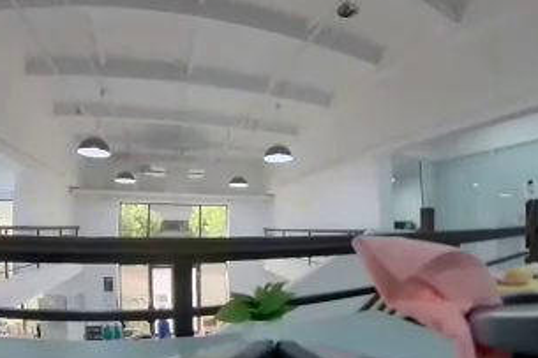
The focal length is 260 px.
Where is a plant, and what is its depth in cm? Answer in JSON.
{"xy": [269, 304], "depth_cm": 57.3}
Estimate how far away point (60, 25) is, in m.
2.822
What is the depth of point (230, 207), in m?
6.872
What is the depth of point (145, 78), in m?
4.206
